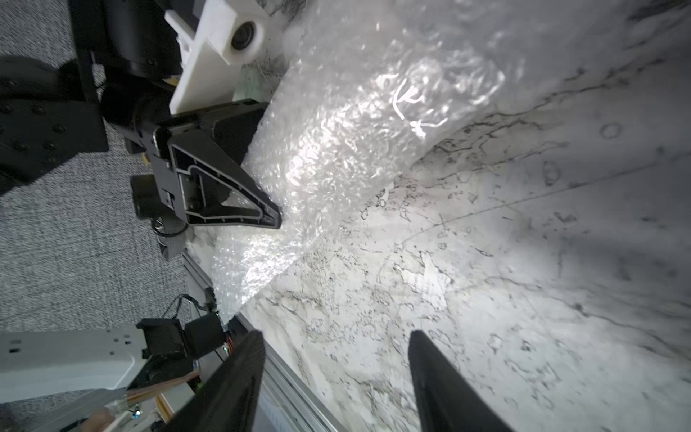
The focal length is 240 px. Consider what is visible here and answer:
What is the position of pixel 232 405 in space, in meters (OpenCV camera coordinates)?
(-0.031, 0.053, 0.070)

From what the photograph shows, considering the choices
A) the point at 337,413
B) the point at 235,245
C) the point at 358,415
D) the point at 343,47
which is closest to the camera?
the point at 343,47

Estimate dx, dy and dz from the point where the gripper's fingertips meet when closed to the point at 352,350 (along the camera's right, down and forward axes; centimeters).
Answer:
(1.3, 6.9, 12.8)

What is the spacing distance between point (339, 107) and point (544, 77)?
9.1 centimetres

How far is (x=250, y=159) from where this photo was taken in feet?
0.525

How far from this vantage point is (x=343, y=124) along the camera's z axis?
4.34 inches

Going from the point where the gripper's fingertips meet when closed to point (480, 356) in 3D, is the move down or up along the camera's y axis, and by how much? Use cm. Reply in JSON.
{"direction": "down", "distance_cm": 3.0}

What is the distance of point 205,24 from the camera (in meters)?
0.132

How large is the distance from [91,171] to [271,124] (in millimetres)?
617

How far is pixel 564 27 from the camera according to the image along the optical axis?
3.93 inches

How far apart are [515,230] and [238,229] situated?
0.576 ft

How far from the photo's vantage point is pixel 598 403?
0.109 metres

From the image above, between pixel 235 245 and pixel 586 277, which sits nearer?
pixel 586 277

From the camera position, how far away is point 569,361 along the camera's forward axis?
11.4 centimetres

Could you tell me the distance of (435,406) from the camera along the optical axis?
0.253ft

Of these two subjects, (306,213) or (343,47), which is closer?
(343,47)

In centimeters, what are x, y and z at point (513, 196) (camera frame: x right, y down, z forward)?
(8.8, -0.7, 12.1)

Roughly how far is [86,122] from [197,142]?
0.094 meters

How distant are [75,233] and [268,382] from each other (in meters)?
0.516

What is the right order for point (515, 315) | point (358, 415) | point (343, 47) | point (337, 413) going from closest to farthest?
1. point (343, 47)
2. point (515, 315)
3. point (358, 415)
4. point (337, 413)

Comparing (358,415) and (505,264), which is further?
(358,415)

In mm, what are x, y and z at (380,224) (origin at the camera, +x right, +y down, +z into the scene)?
(31, 9, 180)

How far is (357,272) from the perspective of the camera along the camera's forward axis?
20.4 cm

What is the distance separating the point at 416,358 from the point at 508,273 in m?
0.075

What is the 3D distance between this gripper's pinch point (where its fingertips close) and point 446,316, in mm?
91

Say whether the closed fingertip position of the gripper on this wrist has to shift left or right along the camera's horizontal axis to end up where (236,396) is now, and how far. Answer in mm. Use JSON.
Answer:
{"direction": "left", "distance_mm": 31}

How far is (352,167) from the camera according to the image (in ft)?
0.397
